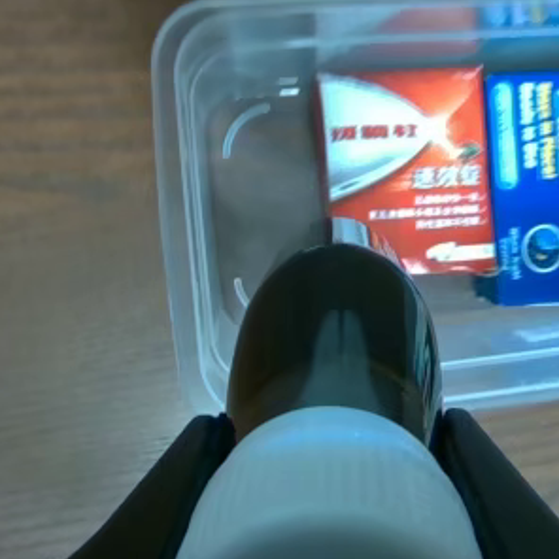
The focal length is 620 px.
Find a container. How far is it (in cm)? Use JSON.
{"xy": [244, 48], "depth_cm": 27.8}
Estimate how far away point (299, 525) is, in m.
0.060
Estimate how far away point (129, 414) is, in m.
0.274
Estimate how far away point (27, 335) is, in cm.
26.7
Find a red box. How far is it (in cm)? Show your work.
Pixel: (405, 116)
Edge pixels: (326, 178), (487, 168)
Size in pixels = sqrt((487 - 326)^2 + (178 - 168)^2) = 161 px
Actual size: about 6.7 cm
Depth = focal length * actual size / size in pixels = 620 * 6.7 / 161 = 25.8 cm
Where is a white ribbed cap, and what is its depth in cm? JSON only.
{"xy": [329, 491], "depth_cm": 6.2}
